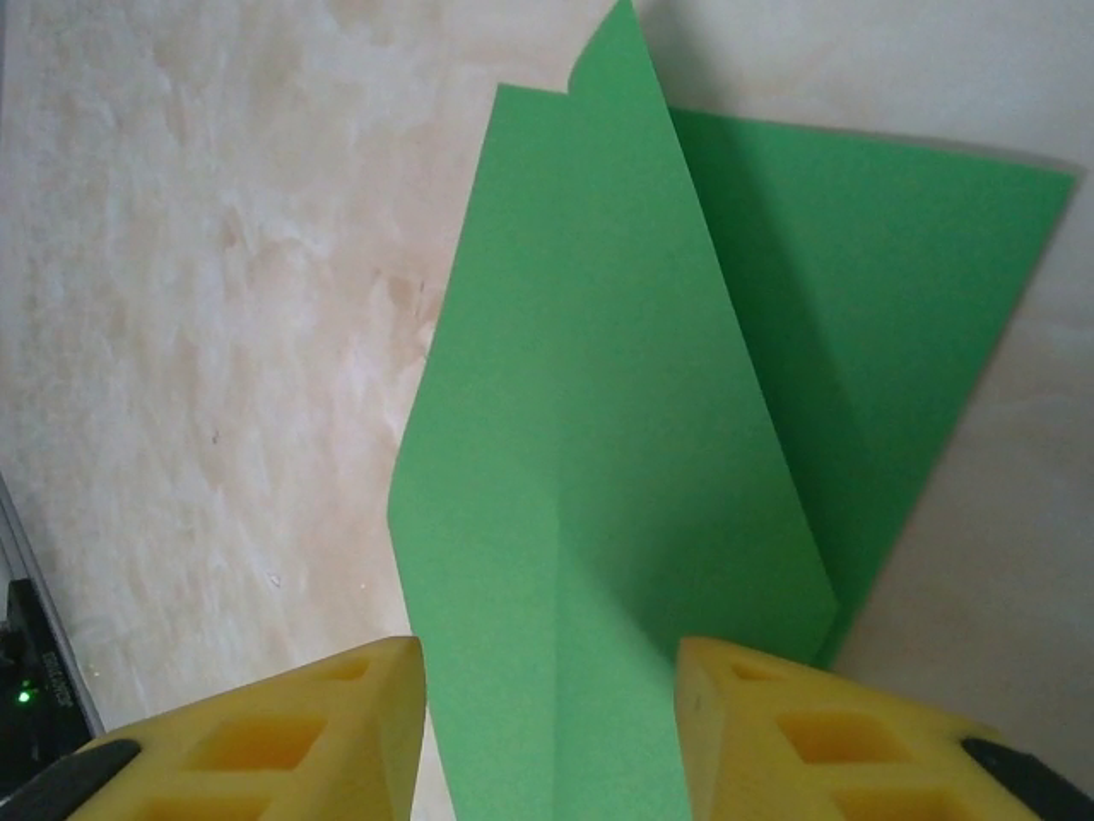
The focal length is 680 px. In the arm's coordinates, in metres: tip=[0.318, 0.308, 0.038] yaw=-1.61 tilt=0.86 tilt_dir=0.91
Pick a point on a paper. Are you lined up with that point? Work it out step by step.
Paper: pixel (599, 508)
Where the gripper would land if lowered straight down: (641, 635)
Gap right in the picture: about -0.008 m
Gap up in the picture: about 0.021 m
Picture right, in the arm's axes = (cos(yaw), sin(yaw)) = (cos(-1.61), sin(-1.61)) = (-0.039, -0.999)
Picture up, in the arm's axes = (-sin(yaw), cos(yaw)) = (0.999, -0.039)
Move = gap right * picture right + gap up * picture up = -0.008 * (-0.039, -0.999) + 0.021 * (0.999, -0.039) = (0.021, 0.007) m
New position = tip + move = (0.318, 0.308) + (0.021, 0.007) = (0.339, 0.315) m
Distance to move = sqrt(0.021^2 + 0.007^2) = 0.022 m
Lined up (within 0.02 m)? 0.022 >= 0.02, so no
